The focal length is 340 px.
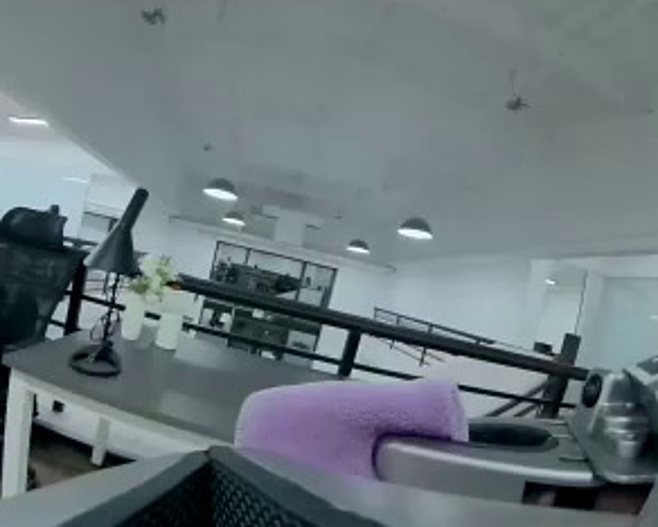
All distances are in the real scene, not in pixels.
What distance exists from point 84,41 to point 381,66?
294.4 centimetres

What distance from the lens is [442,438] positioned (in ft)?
0.554

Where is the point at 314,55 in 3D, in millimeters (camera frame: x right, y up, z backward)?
(-45, 2139, -3272)

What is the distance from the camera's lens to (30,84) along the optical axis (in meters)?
2.019

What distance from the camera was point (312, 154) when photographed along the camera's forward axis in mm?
5285

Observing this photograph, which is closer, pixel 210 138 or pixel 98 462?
pixel 98 462

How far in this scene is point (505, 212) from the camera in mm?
6010

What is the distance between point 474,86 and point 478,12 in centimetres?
99.3

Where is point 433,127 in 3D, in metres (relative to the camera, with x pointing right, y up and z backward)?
(1.363, 1.681, -4.280)

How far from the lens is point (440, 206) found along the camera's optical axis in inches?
246.66

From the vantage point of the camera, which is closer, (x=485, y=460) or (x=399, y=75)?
(x=485, y=460)

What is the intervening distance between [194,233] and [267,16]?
582.2 cm

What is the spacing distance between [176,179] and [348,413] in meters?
7.144

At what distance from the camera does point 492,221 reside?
6415mm

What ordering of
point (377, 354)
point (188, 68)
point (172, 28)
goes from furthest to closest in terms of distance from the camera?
point (377, 354) > point (188, 68) > point (172, 28)

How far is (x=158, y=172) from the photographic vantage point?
18.076 feet

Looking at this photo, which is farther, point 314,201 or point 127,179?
point 314,201

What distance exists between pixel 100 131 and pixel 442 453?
457.8 centimetres

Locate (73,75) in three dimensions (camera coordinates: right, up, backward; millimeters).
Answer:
(-2332, 1925, -2429)

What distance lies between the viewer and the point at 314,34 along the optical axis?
3007 millimetres

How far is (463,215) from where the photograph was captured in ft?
20.959

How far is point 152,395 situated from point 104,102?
384.3 cm

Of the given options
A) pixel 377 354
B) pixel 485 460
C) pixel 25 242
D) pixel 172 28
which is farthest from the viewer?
pixel 377 354
